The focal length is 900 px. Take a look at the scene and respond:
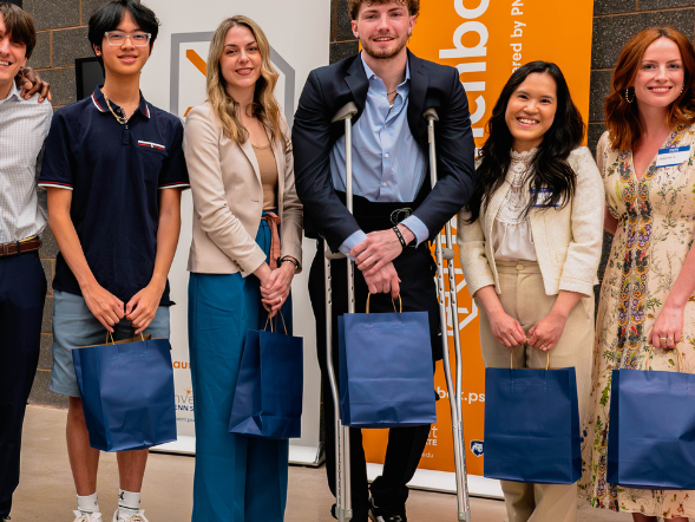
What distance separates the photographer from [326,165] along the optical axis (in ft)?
8.97

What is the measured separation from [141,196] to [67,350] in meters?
0.52

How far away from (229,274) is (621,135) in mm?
1241

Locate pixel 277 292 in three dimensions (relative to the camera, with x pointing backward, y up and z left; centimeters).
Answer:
(-271, -9, 21)

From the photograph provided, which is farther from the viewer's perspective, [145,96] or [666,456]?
[145,96]

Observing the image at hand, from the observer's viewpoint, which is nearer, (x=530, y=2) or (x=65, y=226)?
(x=65, y=226)

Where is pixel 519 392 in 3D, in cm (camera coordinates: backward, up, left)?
(-264, -37, -48)

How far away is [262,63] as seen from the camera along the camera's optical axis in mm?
2737

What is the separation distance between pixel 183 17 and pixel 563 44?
5.48 ft

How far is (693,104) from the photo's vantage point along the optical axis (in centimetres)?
272

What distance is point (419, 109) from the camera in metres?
2.72

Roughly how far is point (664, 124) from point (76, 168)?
174 centimetres

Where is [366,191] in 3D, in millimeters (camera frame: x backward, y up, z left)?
(-2739, 210, -53)

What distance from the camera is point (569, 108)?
2.76 metres

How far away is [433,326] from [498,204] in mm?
433

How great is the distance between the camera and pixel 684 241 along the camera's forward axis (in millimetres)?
2663

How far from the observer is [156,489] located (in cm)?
355

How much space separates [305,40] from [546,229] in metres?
1.64

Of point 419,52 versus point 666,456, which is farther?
point 419,52

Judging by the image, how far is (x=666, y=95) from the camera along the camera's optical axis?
2662mm

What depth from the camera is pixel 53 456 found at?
153 inches
